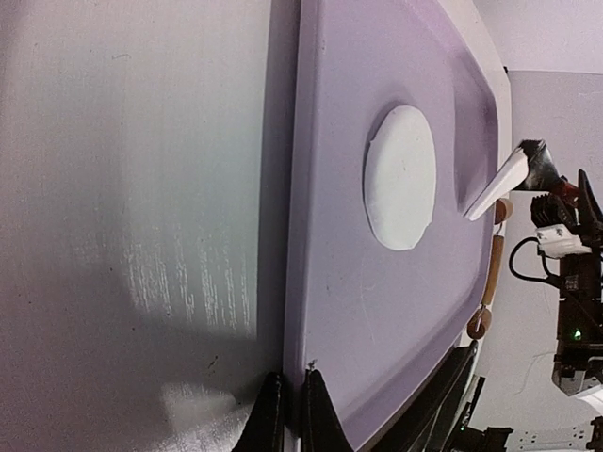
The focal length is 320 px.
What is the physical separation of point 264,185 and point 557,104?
2.387 feet

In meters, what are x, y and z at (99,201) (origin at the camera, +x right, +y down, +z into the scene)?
(-0.036, -0.004, 0.053)

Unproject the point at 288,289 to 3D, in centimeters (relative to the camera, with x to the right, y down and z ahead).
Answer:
(-0.1, 1.9, 8.6)

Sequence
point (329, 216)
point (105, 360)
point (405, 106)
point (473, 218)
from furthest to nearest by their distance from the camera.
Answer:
point (473, 218) → point (405, 106) → point (329, 216) → point (105, 360)

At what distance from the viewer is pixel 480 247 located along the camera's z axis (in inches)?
11.09

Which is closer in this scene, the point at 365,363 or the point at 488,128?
the point at 365,363

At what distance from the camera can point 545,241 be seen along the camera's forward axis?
0.262 m

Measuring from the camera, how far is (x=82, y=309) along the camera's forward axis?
0.170 feet

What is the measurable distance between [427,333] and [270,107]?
186 mm

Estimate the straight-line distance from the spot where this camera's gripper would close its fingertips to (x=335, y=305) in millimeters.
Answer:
32

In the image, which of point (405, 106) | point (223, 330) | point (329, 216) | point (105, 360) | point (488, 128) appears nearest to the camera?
point (105, 360)

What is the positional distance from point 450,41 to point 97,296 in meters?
0.215

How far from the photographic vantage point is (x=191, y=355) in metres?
0.072

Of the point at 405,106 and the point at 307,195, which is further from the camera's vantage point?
the point at 405,106

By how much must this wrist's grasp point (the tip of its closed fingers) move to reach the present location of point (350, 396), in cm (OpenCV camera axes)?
(2.8, 3.0, 4.0)

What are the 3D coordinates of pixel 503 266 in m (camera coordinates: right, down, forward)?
(0.472, 0.102, 0.607)

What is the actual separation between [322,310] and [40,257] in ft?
0.276

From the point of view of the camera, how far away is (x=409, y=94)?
0.425 ft

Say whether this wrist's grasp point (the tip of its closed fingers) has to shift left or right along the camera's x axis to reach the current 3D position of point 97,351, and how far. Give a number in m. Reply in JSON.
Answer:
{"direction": "left", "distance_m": 0.040}

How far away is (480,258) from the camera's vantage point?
29.0 cm

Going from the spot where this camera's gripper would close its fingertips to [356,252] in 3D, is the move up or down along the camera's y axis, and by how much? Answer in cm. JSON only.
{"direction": "up", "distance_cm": 4.1}

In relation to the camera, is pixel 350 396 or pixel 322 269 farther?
pixel 350 396

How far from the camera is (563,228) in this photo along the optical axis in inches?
9.13

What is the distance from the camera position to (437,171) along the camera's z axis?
0.542 feet

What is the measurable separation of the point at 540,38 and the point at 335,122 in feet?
1.729

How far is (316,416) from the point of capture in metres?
0.068

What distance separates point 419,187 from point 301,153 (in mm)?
79
